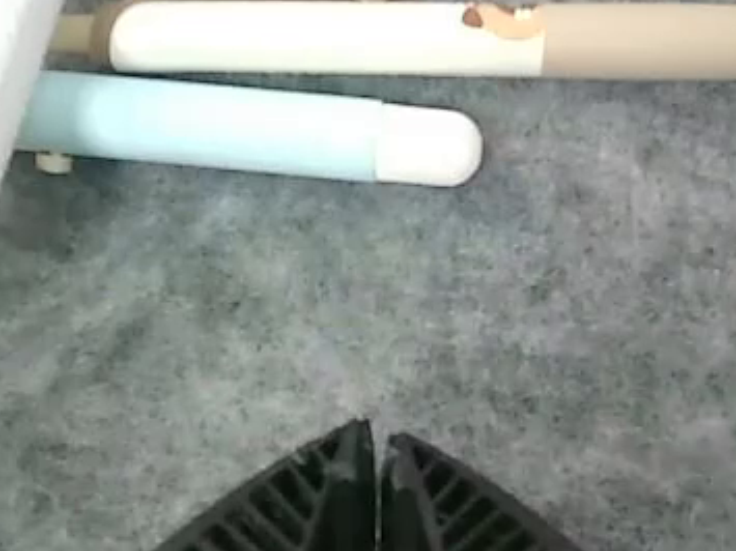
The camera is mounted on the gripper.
Input: Could you estimate how far point (681, 504) is from the camera?
Output: 13.3 centimetres
Input: Checking: how far is point (106, 127) from my camera right now?
Output: 14.3 centimetres
Input: Is the distance from the camera to point (276, 496) greater than the distance to point (164, 305)?
Output: Nope
